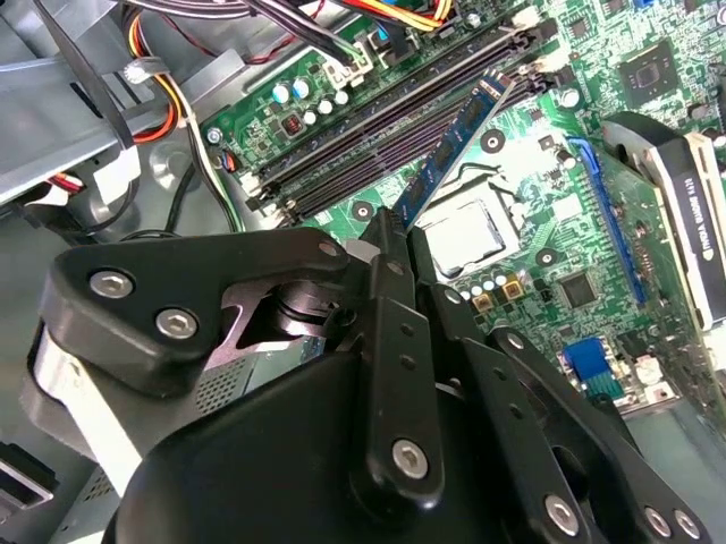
- quick check: the surface at <421, 222> or the surface at <558, 425> closer to cam?
- The surface at <558, 425>
- Compare the depth of the surface at <479, 508> and the surface at <309, 24>; which is closer to the camera?
- The surface at <479, 508>
- Let me know whether the surface at <231, 292> is farther from the camera than 200 millimetres. True or false?
- False
- When you look at this picture and think about how far things are from the camera, which would you say is nearer, the surface at <455, 311> or the surface at <141, 373>?
- The surface at <141, 373>
- Now find how far the surface at <455, 311> is from the surface at <479, 508>.
- 60 millimetres
- Give the 3D distance separating the surface at <309, 24> and the surface at <231, 292>.
- 114 millimetres
- Let me check the distance from the surface at <421, 222> to the surface at <558, 425>.
- 151 millimetres
